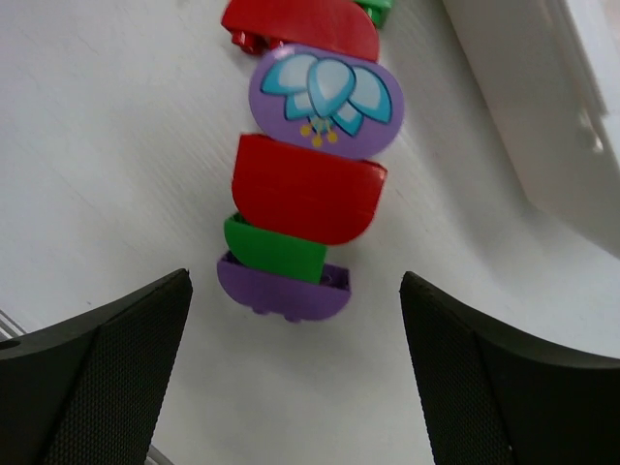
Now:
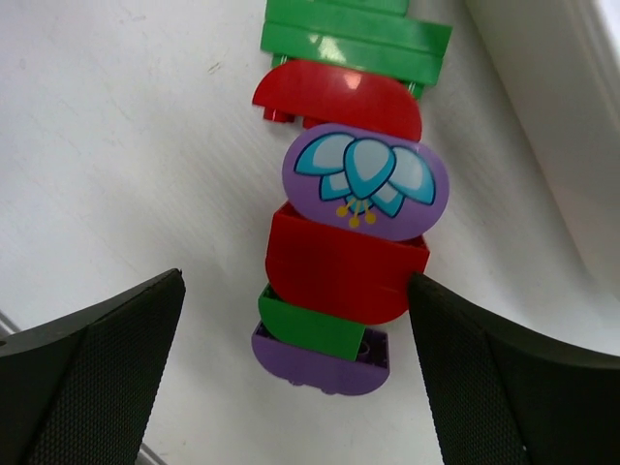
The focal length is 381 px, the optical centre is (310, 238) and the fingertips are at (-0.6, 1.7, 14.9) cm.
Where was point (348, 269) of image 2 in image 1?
[312, 189]
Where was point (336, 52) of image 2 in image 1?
out of view
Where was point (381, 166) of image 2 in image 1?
[342, 85]
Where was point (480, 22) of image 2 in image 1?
out of view
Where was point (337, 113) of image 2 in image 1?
[301, 34]
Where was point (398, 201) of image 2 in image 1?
[358, 120]
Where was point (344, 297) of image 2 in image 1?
[309, 219]
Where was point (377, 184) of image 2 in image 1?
[338, 103]
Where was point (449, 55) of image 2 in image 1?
out of view
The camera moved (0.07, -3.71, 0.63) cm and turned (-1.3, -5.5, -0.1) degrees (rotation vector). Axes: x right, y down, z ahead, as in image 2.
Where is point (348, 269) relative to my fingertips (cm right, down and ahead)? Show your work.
Same point in image 1: (312, 189)
Lens distortion: small
With the camera's turn undone = (312, 189) rotated by (1.3, 5.5, 0.1) degrees = (349, 180)
Disparity in y = 180 − 269 = -89 px
Pixels from centre = 180 − 238 = -58 px
Depth = (focal length × move down − pixels from centre × move ahead) ÷ disparity = (381 × (-3.71) − (-58) × 0.63) ÷ (-89) = (-1413.51 − (-36.54)) ÷ (-89) = -1376.97 ÷ (-89) = 15.5 cm
Right of the camera = (x − centre x) × depth ÷ focal length = (348 − 310) × 15.5 ÷ 381 = 1.5 cm
Down from the camera = (y − centre y) × depth ÷ focal length = (269 − 238) × 15.5 ÷ 381 = 1.3 cm
Offset = (right, down, depth) − fingertips = (1.5, 1.3, 15.5) − (-0.6, 1.7, 14.9) = (2.1, -0.4, 0.6) cm
Between the fingers? maybe
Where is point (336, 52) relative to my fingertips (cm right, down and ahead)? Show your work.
Same point in image 1: out of view, so can't triangulate
Depth by eye ≈ 13.1 cm
Right of the camera = (x − centre x) × depth ÷ focal length = (336 − 310) × 13.1 ÷ 381 = 0.9 cm
Down from the camera = (y − centre y) × depth ÷ focal length = (52 − 238) × 13.1 ÷ 381 = -6.4 cm
Offset = (right, down, depth) − fingertips = (0.9, -6.4, 13.1) − (-0.6, 1.7, 14.9) = (1.5, -8.1, -1.8) cm
Between the fingers? no
